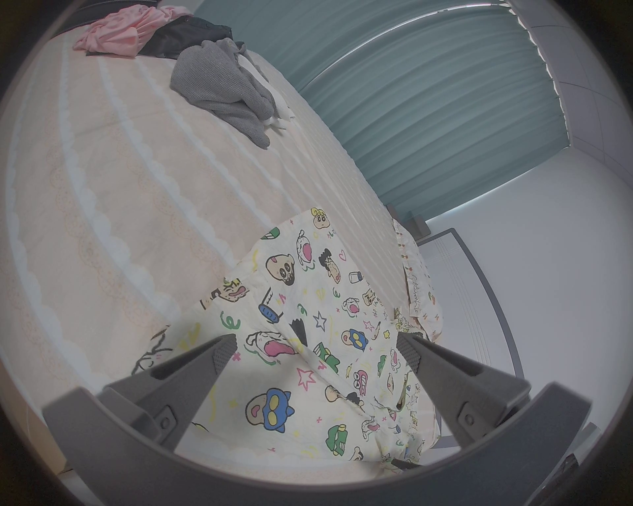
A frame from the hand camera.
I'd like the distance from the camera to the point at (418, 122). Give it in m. Approx. 1.011 m.
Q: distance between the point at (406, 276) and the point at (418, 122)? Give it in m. Approx. 1.226 m.
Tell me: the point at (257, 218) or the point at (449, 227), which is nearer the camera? The point at (257, 218).
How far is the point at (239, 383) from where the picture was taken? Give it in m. Approx. 0.112 m.
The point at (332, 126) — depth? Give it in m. Approx. 1.168 m.
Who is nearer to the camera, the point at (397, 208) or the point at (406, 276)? The point at (406, 276).
